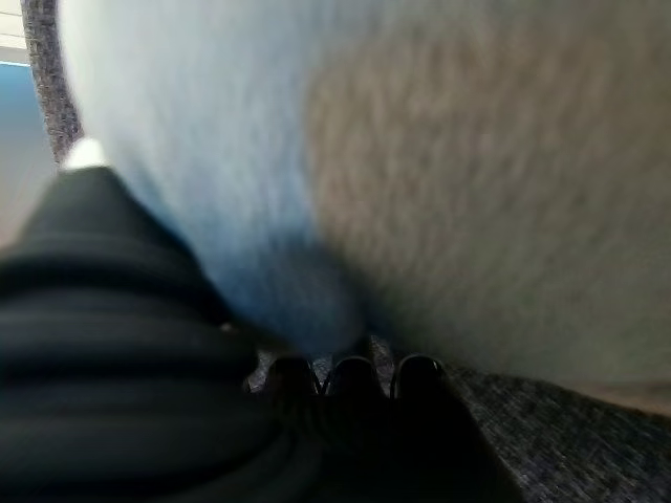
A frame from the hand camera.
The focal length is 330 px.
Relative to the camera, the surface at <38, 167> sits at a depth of 19.4 in.
